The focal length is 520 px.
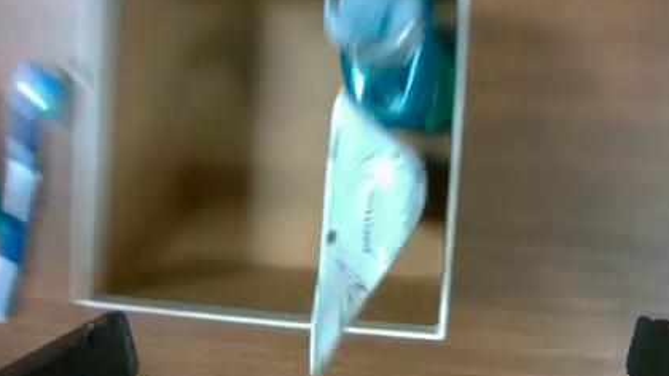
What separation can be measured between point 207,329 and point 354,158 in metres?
0.25

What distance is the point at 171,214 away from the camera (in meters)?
0.35

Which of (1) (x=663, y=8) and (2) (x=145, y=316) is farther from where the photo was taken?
(2) (x=145, y=316)

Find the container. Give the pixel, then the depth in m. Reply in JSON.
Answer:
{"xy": [191, 308], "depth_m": 0.267}

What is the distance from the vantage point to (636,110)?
0.30 metres

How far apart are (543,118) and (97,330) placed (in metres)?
0.29

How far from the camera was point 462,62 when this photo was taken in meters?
0.23

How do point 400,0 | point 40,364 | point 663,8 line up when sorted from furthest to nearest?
point 663,8, point 400,0, point 40,364

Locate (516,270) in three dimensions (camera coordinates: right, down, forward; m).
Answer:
(0.119, 0.054, 0.330)

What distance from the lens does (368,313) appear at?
0.27m

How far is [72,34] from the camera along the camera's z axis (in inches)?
14.93

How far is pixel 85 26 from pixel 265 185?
0.17 metres

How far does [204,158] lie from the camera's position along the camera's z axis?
365 millimetres

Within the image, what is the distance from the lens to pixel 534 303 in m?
0.33

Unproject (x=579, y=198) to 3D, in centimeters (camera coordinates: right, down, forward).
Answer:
(15.7, 0.7, 31.8)

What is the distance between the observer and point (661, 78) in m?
0.30

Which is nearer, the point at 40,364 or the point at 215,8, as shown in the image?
the point at 40,364

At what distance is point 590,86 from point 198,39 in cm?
26.0
